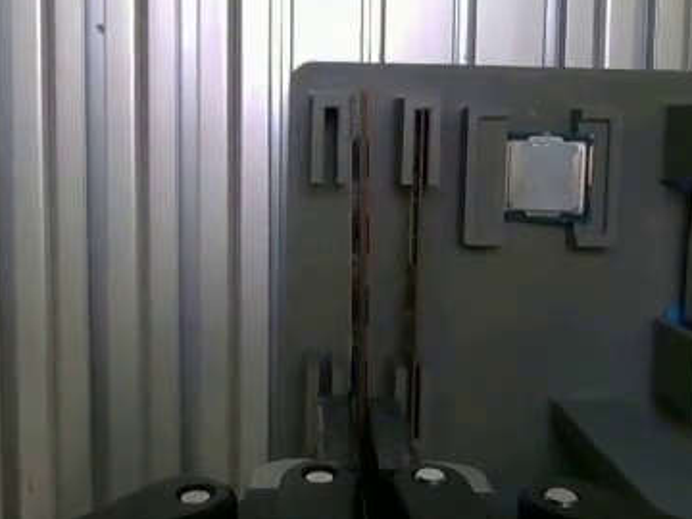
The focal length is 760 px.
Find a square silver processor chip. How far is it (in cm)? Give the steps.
Pixel: (546, 166)
Endpoints: (548, 135), (548, 220)
Apparent span = 220 - 135 = 85 px
Real span ≈ 3.5 cm
Distance = focal length · real span / apparent span = 760 · 3.5 / 85 = 31.3 cm
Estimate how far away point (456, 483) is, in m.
0.111
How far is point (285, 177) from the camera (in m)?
0.325
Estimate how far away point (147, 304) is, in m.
0.329
